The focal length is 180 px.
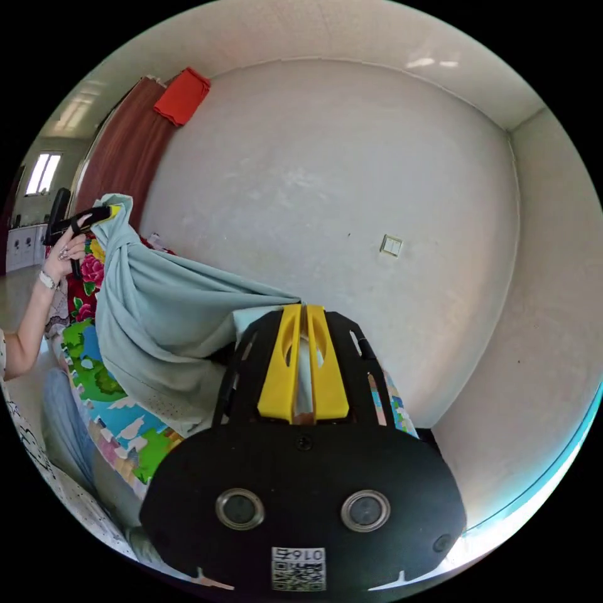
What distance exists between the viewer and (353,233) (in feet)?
3.803

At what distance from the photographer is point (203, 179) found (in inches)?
48.33

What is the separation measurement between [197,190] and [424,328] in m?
2.324

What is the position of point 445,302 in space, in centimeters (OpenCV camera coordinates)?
(112.6, -3.2, 114.2)

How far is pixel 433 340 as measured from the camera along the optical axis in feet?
4.013

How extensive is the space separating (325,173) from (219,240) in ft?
3.293

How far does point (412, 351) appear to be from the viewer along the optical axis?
4.168 ft

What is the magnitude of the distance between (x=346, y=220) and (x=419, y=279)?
689 mm

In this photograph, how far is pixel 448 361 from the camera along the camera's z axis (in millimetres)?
1237

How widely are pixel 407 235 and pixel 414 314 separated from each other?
1.942 feet

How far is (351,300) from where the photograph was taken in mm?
1271

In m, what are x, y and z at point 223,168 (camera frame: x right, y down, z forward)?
(-0.700, -1.212, 1.179)

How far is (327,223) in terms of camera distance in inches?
46.30

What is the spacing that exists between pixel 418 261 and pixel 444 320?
546 millimetres

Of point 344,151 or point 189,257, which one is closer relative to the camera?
point 344,151

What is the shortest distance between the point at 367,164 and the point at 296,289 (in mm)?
1101

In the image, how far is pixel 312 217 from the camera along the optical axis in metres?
1.182

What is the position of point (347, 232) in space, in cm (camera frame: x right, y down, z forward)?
(31.2, -52.5, 116.6)

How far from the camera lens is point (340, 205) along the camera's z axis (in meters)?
1.128

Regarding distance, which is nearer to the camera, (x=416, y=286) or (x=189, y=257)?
(x=416, y=286)

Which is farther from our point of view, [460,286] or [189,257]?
[189,257]
